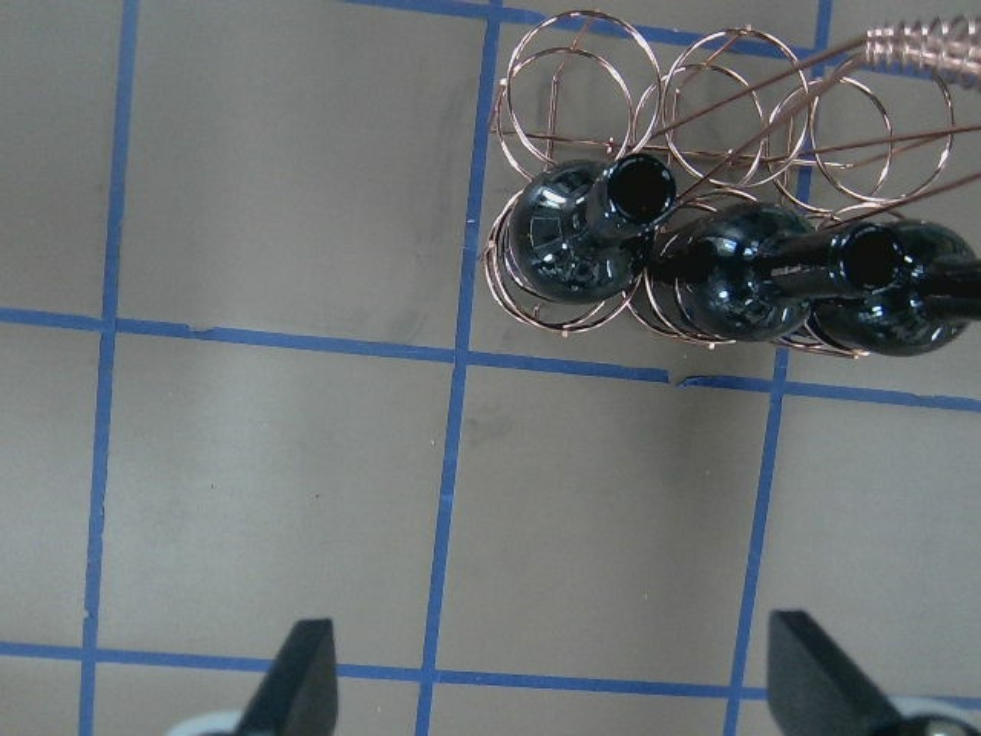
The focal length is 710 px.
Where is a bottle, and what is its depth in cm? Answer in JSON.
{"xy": [567, 215], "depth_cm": 33.1}
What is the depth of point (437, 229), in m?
0.50
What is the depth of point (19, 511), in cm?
49.6
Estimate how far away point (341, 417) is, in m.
0.51
